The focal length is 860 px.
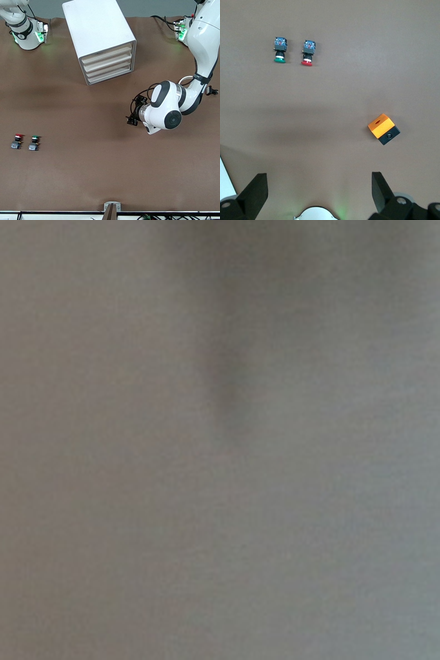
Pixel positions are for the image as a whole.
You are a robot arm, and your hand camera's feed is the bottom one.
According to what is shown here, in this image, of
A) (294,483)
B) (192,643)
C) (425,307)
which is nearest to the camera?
(425,307)

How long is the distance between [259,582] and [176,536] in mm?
25

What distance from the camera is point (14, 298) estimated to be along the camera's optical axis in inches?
7.69

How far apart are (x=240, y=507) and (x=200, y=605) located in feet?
0.121

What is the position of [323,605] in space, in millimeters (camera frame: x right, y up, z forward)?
(26, -43, 230)

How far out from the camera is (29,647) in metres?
0.263

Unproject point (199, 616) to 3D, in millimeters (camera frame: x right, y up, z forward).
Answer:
(-6, -49, 240)

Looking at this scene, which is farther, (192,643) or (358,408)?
(192,643)

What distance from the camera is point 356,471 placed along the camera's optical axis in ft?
0.674

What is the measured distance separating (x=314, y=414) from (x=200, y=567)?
56 mm

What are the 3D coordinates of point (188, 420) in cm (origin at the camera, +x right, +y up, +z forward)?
(-0.8, 0.4, 20.6)

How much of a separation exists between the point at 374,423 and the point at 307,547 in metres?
0.039

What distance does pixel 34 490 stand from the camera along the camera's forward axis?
0.742ft

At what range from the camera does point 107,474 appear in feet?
0.717

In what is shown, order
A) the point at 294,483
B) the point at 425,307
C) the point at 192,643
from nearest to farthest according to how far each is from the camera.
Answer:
the point at 425,307 → the point at 294,483 → the point at 192,643

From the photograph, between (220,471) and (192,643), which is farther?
(192,643)

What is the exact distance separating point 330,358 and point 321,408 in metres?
0.012

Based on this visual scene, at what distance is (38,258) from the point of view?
7.45 inches

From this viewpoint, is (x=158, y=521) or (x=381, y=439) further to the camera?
(x=158, y=521)

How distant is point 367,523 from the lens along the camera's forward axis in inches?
8.37

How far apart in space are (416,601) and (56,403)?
3.98 inches

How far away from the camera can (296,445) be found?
20.4 centimetres

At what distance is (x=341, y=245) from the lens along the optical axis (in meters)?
0.177
